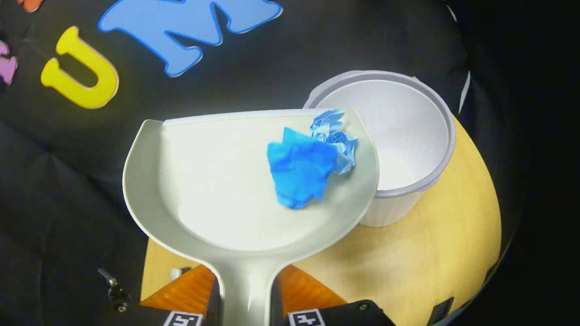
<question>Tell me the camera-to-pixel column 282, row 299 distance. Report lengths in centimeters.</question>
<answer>The camera is 8.5 centimetres from pixel column 282, row 299.</answer>
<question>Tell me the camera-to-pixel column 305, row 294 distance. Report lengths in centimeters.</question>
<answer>The camera is 9.0 centimetres from pixel column 305, row 294.</answer>
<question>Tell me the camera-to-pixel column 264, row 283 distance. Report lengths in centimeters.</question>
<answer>The camera is 10.2 centimetres from pixel column 264, row 283.</answer>
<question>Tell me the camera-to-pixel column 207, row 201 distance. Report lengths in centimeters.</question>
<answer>The camera is 15.8 centimetres from pixel column 207, row 201.</answer>
